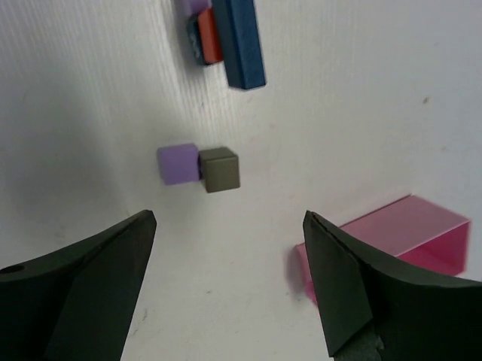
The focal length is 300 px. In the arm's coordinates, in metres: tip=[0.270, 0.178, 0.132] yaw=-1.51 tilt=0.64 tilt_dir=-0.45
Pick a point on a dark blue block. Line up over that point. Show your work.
Dark blue block: at (235, 15)
Going straight down, the gripper lands at: (190, 164)
Offset right in the image ≈ 0.013 m
Offset up in the image ≈ 0.096 m
Image right, in the arm's axes = (cos(yaw), sin(yaw)) = (cos(-1.51), sin(-1.51)) = (0.061, -0.998)
Image up, in the arm's axes = (-sin(yaw), cos(yaw)) = (0.998, 0.061)
Move = offset right × image right + offset up × image up = 0.013 × (0.061, -0.998) + 0.096 × (0.998, 0.061) = (0.097, -0.007) m
Goal = tip + move = (0.270, 0.178) + (0.097, -0.007) = (0.367, 0.171) m
Distance to move = √(0.097² + (-0.007)²) = 0.097 m
Lined up before the move (within 0.02 m)? 0.097 ≥ 0.02, so no
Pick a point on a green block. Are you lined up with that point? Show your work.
Green block: at (220, 162)
Going straight down, the gripper lands at: (190, 164)
Offset right in the image ≈ 0.021 m
Offset up in the image ≈ 0.004 m
Image right, in the arm's axes = (cos(yaw), sin(yaw)) = (cos(-1.51), sin(-1.51)) = (0.061, -0.998)
Image up, in the arm's axes = (-sin(yaw), cos(yaw)) = (0.998, 0.061)
Move = offset right × image right + offset up × image up = 0.021 × (0.061, -0.998) + 0.004 × (0.998, 0.061) = (0.005, -0.021) m
Goal = tip + move = (0.270, 0.178) + (0.005, -0.021) = (0.275, 0.157) m
Distance to move = √(0.005² + (-0.021)²) = 0.022 m
Lined up (within 0.02 m)? 0.022 ≥ 0.02, so no
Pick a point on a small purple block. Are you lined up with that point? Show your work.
Small purple block: at (176, 159)
Going straight down, the gripper lands at: (190, 164)
Offset right in the image ≈ -0.011 m
Offset up in the image ≈ 0.005 m
Image right, in the arm's axes = (cos(yaw), sin(yaw)) = (cos(-1.51), sin(-1.51)) = (0.061, -0.998)
Image up, in the arm's axes = (-sin(yaw), cos(yaw)) = (0.998, 0.061)
Move = offset right × image right + offset up × image up = -0.011 × (0.061, -0.998) + 0.005 × (0.998, 0.061) = (0.004, 0.011) m
Goal = tip + move = (0.270, 0.178) + (0.004, 0.011) = (0.274, 0.189) m
Distance to move = √(0.004² + 0.011²) = 0.012 m
Lined up (within 0.02 m)? 0.012 < 0.02, so yes
